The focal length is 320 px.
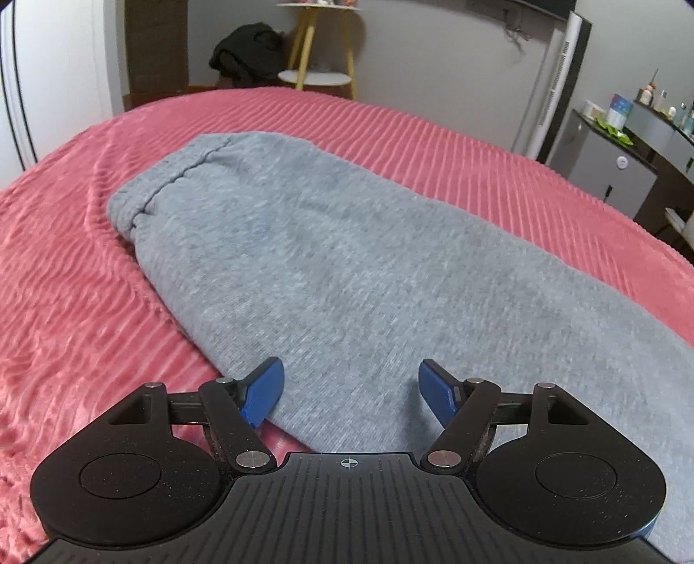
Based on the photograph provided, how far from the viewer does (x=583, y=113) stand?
1.08 meters

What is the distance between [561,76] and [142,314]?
1.58 meters

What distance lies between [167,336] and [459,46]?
5.954ft

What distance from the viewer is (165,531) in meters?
0.04

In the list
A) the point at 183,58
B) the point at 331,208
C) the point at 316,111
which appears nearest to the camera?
the point at 331,208

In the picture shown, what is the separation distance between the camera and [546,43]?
3.411ft

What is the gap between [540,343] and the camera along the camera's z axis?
18.7cm

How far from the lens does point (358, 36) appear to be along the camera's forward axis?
1420 mm

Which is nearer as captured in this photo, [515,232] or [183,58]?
[515,232]

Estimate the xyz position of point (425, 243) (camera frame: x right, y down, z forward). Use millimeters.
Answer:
(57, -35, 241)

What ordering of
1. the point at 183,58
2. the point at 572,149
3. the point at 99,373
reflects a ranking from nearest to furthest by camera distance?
the point at 99,373
the point at 572,149
the point at 183,58

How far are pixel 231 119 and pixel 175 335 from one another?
0.36 meters

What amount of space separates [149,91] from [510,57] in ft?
8.82

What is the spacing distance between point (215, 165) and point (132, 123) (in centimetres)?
33.6

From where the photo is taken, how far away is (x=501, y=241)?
24.6 cm

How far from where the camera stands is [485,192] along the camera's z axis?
0.35 meters

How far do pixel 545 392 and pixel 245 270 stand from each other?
0.17 meters

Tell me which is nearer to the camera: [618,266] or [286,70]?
[618,266]

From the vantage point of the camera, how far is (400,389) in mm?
167

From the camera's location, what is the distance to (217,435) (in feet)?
0.23

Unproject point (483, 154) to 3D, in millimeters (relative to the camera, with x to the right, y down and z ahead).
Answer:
(192, -195, 413)

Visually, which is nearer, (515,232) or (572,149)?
(515,232)

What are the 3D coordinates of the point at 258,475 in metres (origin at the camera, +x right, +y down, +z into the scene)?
(-0.019, 0.039, 0.058)
